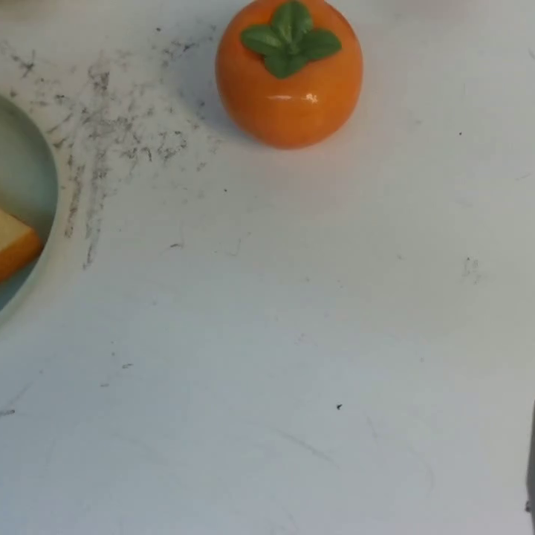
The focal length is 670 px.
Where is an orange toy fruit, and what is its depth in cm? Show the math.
Position in the image: (289, 62)
Edge pixels: (216, 74), (362, 74)
Size in pixels = 362 - 216 = 146 px
Real size ≈ 8.0 cm
Depth = focal length * real size / size in pixels = 670 * 8.0 / 146 = 36.7 cm
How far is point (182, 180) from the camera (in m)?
0.40
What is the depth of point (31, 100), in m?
0.42
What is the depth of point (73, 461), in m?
0.32
